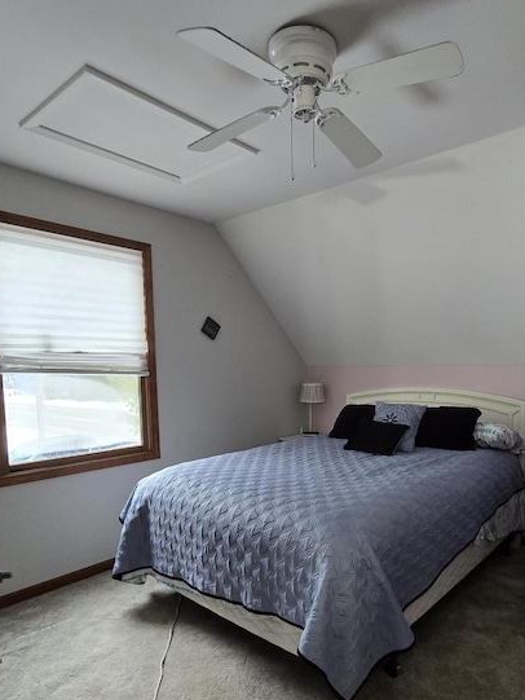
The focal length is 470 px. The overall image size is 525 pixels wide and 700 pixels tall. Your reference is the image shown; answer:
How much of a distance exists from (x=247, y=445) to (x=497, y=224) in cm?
270

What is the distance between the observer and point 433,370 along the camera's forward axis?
3861 mm

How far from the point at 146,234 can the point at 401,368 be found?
2.34 meters

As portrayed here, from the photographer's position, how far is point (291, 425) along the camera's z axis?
15.5 feet

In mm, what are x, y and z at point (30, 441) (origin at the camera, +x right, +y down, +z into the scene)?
(-1444, 607, 3091)

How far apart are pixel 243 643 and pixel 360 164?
2.32 meters

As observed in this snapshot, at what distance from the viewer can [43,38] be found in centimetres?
194

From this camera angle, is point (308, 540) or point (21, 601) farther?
point (21, 601)

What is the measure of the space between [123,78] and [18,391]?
1895 millimetres

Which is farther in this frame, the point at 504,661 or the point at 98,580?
the point at 98,580

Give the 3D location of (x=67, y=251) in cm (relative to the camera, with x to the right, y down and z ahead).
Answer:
(-124, -60, 332)

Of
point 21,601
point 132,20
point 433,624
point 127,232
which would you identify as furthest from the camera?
point 127,232

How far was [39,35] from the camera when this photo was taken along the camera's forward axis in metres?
1.92

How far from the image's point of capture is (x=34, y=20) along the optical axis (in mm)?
1851

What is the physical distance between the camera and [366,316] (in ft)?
13.0

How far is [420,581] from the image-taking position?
6.37 feet

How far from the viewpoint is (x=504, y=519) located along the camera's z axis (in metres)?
2.75

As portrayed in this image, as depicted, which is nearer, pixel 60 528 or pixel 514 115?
pixel 514 115

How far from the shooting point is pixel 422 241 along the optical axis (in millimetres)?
3232

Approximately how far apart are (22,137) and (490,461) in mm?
3251

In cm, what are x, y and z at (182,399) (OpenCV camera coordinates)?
(-61, 42, 381)

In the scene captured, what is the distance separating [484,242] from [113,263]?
2518mm

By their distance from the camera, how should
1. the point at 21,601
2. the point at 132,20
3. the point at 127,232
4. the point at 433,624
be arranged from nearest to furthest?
the point at 132,20, the point at 433,624, the point at 21,601, the point at 127,232
